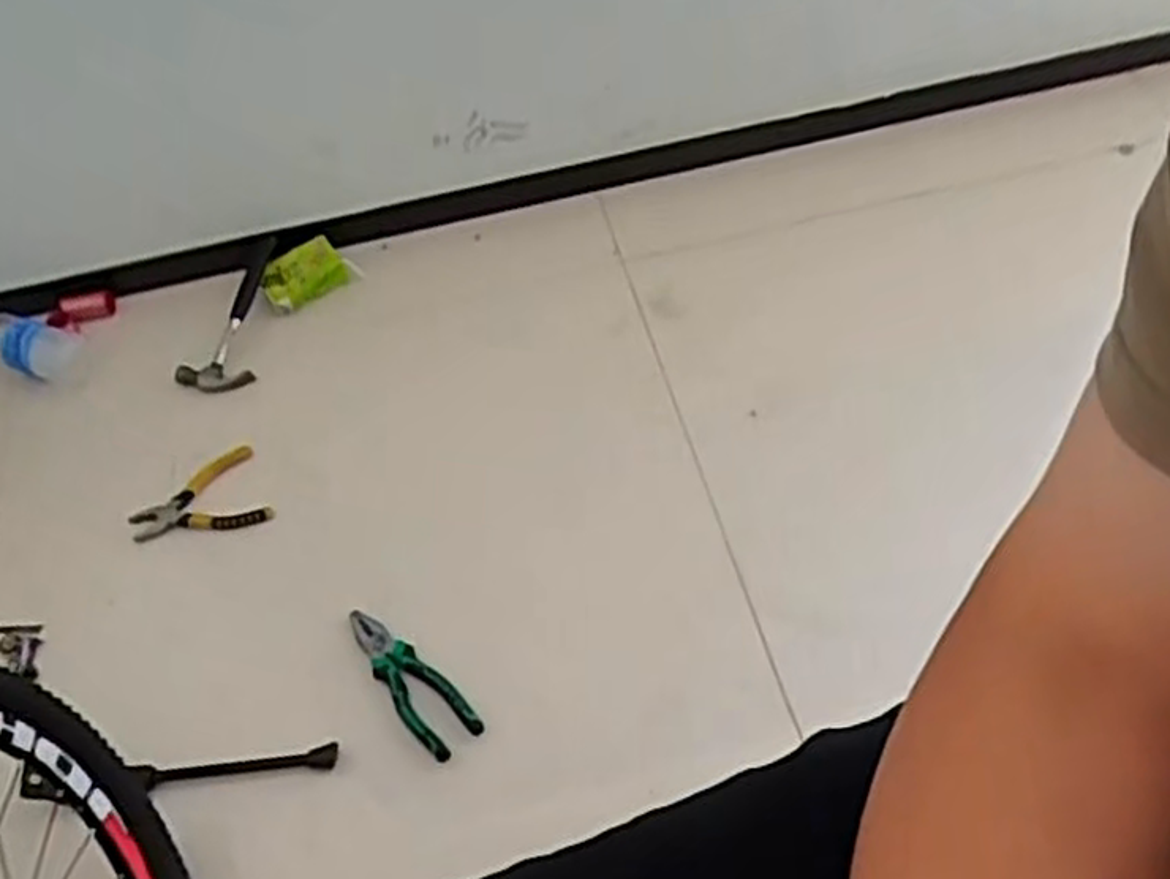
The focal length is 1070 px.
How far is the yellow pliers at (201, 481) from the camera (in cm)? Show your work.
Opposite edges: (134, 540), (250, 447)
Actual size parallel to the image plane ~ 16.7 cm
Size in the image = sqrt((250 - 134)**2 + (540 - 447)**2) = 149 px
Distance from the camera = focal length * actual size / size in the image = 1070 * 16.7 / 149 = 119.9 cm
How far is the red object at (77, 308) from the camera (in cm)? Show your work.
Opposite edges: (46, 320), (116, 304)
Actual size parallel to the image plane ~ 9.1 cm
Size in the image = sqrt((116 - 46)**2 + (320 - 304)**2) = 72 px
Distance from the camera = focal length * actual size / size in the image = 1070 * 9.1 / 72 = 135.2 cm
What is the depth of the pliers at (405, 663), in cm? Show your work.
Opposite edges: (369, 615), (472, 735)
Actual size parallel to the image plane ~ 15.8 cm
Size in the image = sqrt((472 - 369)**2 + (735 - 615)**2) = 158 px
Distance from the camera = focal length * actual size / size in the image = 1070 * 15.8 / 158 = 107.0 cm
